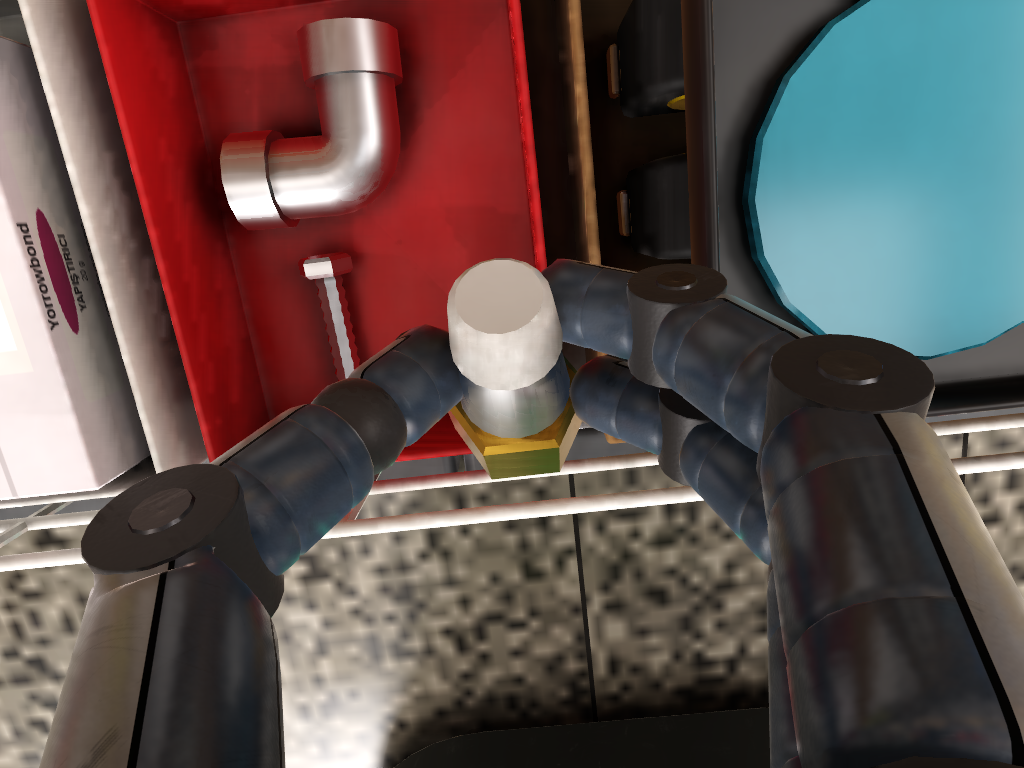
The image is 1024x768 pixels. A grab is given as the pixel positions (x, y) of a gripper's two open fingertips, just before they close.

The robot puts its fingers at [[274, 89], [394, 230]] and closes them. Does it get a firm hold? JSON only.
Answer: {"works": true}

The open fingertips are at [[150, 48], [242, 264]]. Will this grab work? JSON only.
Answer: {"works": false, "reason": "slips"}

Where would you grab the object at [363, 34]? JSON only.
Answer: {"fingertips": [[319, 248], [354, 12]]}

